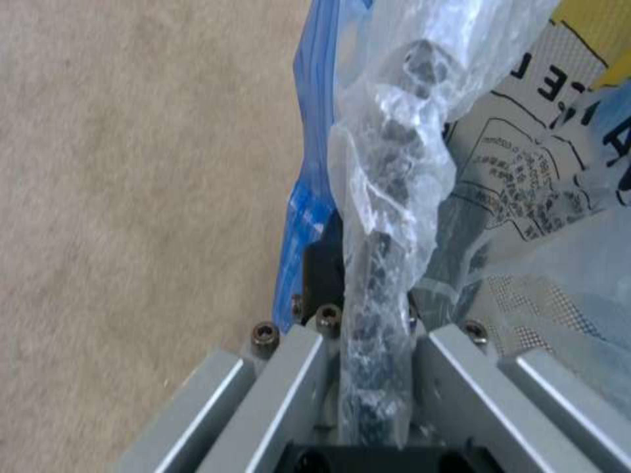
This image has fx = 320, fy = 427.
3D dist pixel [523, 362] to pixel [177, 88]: 453 mm
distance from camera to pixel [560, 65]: 183 mm
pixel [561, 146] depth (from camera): 208 mm
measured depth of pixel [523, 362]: 82 mm
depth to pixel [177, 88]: 426 mm
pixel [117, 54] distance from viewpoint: 416 mm
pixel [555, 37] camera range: 176 mm
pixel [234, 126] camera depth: 440 mm
